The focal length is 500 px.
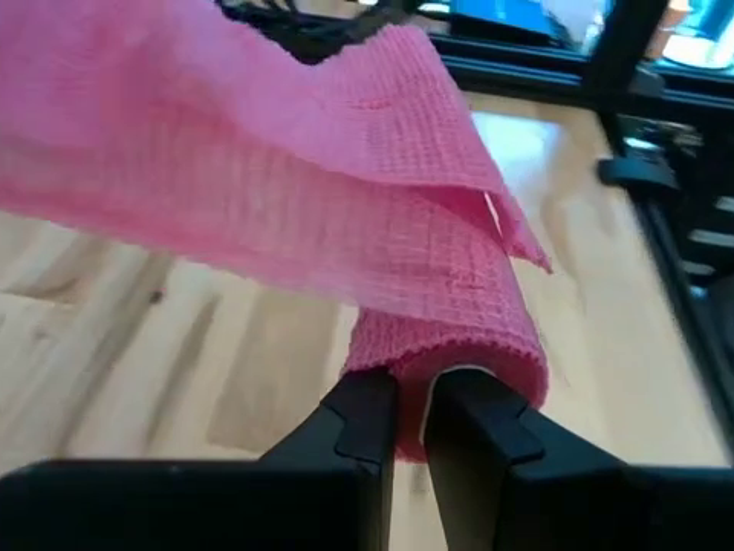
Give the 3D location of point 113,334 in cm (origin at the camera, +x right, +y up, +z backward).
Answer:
(-12.4, -2.9, -23.5)

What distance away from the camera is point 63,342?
22.8 centimetres

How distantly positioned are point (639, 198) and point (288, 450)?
377 millimetres

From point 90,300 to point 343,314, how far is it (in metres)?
0.130

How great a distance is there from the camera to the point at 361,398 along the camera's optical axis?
7.5cm

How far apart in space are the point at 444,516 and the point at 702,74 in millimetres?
543

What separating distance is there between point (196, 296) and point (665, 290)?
27.3 centimetres

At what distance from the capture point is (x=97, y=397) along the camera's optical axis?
211mm

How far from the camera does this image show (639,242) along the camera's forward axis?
33.0 cm

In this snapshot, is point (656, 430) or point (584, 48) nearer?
point (656, 430)

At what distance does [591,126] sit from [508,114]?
0.234 ft

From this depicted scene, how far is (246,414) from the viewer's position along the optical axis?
215 mm

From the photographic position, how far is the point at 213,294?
0.259 m

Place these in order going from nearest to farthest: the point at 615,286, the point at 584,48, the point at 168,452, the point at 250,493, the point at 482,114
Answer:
the point at 250,493, the point at 168,452, the point at 615,286, the point at 482,114, the point at 584,48

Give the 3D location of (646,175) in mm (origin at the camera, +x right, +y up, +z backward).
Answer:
(204, 73, -367)

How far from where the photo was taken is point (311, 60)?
17.60 inches

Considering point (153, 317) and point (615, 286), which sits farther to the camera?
point (615, 286)

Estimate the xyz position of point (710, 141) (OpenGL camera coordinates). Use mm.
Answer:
(307, 120, -451)

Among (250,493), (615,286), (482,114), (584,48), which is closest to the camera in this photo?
(250,493)

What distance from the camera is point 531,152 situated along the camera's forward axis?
1.286 ft

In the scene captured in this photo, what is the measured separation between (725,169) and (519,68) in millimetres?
211

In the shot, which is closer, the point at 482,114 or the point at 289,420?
the point at 289,420

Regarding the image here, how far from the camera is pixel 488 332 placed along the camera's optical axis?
0.087m
